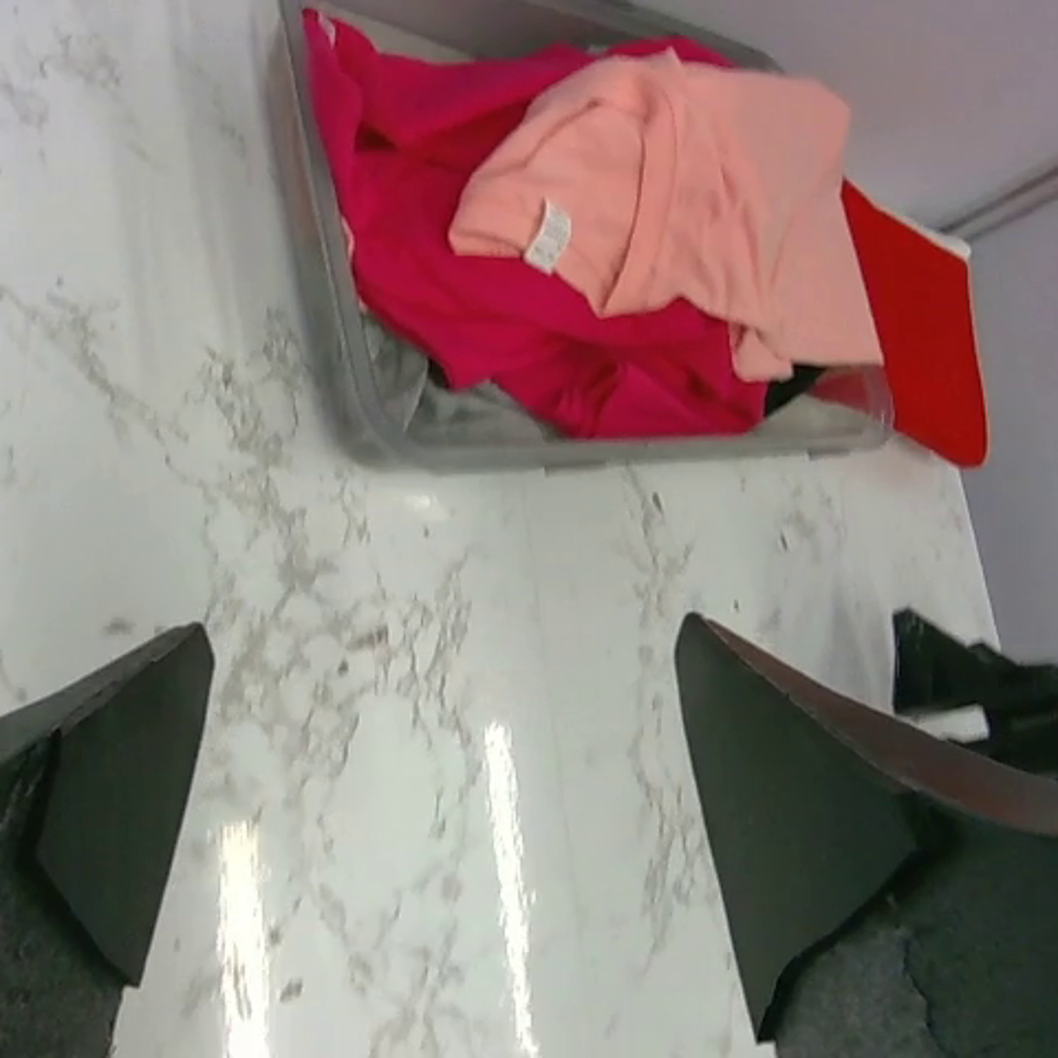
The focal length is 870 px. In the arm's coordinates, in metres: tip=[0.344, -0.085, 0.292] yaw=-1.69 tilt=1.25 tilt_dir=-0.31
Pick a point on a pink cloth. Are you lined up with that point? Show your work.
Pink cloth: pixel (693, 177)
Going straight down, the gripper lands at: (132, 751)
Error right in the image ≈ 0.257 m
Error up in the image ≈ 0.325 m
Image right, in the arm's axes = (cos(yaw), sin(yaw)) = (cos(-1.69), sin(-1.69)) = (-0.119, -0.993)
Image up, in the arm's axes = (-sin(yaw), cos(yaw)) = (0.993, -0.119)
Move = error right × image right + error up × image up = 0.257 × (-0.119, -0.993) + 0.325 × (0.993, -0.119) = (0.292, -0.294) m
Target = tip + move = (0.344, -0.085) + (0.292, -0.294) = (0.636, -0.379) m
Length of the move = √(0.292² + (-0.294)²) = 0.414 m
Lined up (within 0.02 m)? 0.414 ≥ 0.02, so no
